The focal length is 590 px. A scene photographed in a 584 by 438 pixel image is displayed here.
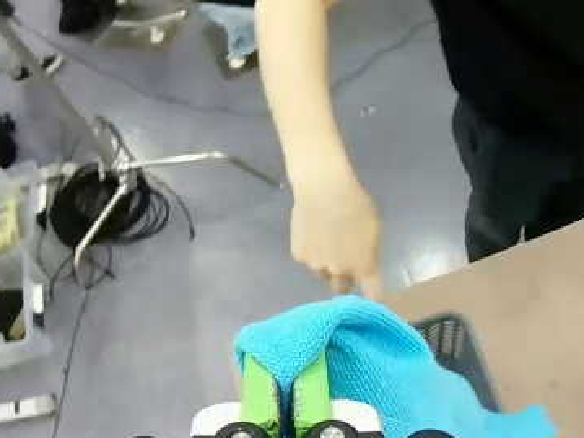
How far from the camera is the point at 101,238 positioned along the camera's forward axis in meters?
2.00

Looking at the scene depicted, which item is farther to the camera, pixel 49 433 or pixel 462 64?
pixel 49 433

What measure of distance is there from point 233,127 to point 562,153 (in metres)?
1.44

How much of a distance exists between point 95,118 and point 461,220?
59.80 inches

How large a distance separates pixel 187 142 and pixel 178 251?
1.474 ft

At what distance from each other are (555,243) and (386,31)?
5.460ft

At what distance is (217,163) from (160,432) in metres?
0.93

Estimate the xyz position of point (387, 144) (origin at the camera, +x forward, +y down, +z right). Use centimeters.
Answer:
(193.8, -24.9, 31.9)

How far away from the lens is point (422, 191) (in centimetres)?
182.0

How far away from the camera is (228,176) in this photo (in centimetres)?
201.6

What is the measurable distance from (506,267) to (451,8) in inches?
13.54

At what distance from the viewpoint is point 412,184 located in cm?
184.1

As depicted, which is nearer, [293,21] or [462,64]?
[293,21]

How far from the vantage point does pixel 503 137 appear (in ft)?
2.83

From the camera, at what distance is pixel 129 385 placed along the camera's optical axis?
1.72m

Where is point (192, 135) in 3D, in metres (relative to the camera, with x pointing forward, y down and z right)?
(2.154, -0.305, -0.369)

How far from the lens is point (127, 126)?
2.26m

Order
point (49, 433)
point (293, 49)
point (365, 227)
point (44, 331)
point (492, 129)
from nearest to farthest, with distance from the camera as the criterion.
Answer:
point (365, 227)
point (293, 49)
point (492, 129)
point (49, 433)
point (44, 331)

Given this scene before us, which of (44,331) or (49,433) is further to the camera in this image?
(44,331)

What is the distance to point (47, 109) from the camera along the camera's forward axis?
2.45 metres

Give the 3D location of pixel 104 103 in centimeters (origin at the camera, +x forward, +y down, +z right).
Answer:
(236.8, -47.9, -78.9)

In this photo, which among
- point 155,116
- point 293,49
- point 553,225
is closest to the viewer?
point 293,49

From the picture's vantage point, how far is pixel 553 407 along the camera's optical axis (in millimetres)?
636
